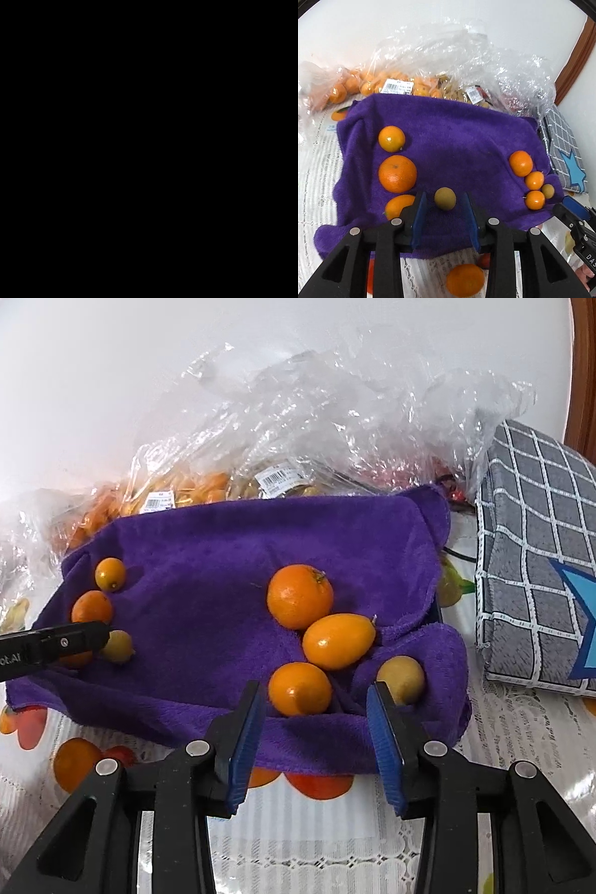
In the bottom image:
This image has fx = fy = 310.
camera depth of the blue star at (577,580):
17.4 centimetres
camera-to-spot at pixel (321,783) distance:
14.0 centimetres
deeper of the spot at pixel (270,875) and the spot at pixel (501,444):
the spot at pixel (501,444)
